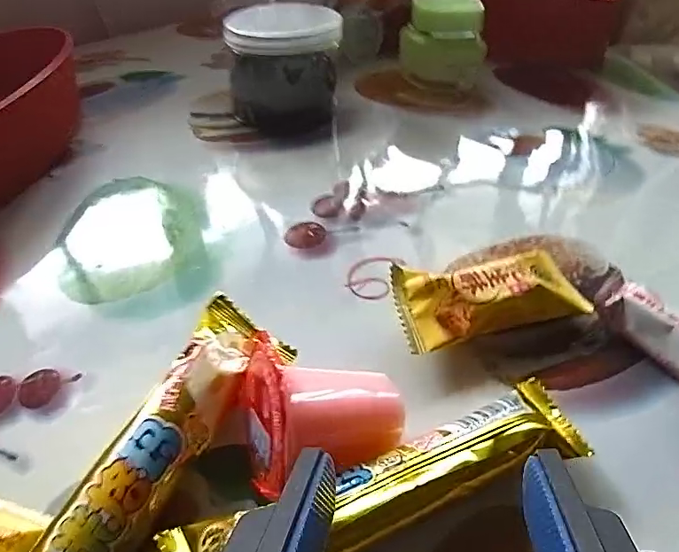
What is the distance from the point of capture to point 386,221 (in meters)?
0.254

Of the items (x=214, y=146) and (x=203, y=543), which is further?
(x=214, y=146)

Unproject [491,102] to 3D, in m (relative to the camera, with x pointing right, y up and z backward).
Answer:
(0.101, 0.122, -0.354)

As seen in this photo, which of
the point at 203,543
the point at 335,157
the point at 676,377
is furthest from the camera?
the point at 335,157

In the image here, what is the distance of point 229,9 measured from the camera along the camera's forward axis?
15.57 inches

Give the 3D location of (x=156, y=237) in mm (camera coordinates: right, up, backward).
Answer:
(-86, 19, -244)

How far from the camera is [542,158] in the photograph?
0.303 m

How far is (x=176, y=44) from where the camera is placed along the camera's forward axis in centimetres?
42.7

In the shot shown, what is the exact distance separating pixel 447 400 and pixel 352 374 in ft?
0.139

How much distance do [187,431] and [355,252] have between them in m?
0.115

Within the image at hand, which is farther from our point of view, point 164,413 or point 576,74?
point 576,74

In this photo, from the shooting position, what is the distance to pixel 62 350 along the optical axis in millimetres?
198

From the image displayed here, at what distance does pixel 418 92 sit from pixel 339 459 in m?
0.284

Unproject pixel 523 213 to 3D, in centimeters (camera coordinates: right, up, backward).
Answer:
(9.2, 3.3, -26.3)

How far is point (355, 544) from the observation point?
13.4 centimetres

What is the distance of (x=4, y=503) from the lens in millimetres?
143

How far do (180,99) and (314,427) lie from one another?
28.2cm

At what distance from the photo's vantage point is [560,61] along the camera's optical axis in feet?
1.353

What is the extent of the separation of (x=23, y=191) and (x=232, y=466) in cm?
21.5

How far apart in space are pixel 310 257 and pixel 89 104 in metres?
0.235

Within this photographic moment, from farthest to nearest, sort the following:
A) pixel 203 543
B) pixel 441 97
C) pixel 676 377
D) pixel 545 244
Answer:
1. pixel 441 97
2. pixel 545 244
3. pixel 676 377
4. pixel 203 543

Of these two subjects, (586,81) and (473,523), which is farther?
(586,81)

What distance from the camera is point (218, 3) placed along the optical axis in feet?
1.375
